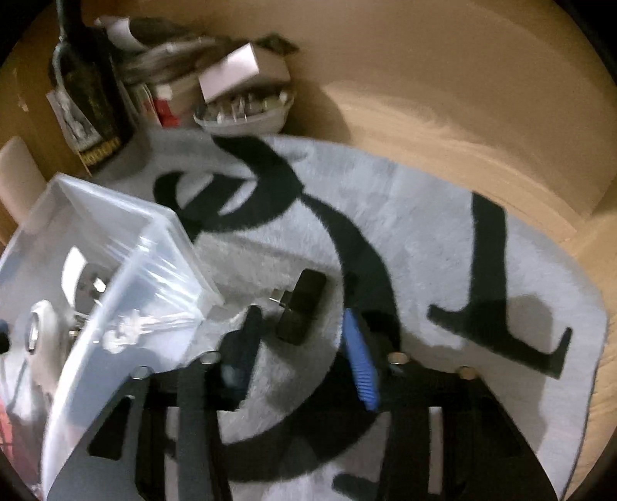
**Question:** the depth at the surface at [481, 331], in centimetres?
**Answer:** 12.1

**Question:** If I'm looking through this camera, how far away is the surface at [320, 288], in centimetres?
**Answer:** 13.6

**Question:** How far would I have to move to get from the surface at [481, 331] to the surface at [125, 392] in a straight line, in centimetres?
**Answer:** 19.1

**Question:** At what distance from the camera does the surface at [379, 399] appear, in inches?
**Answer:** 2.5

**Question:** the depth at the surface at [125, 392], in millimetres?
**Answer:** 54

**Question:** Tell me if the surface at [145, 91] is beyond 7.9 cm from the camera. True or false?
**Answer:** true

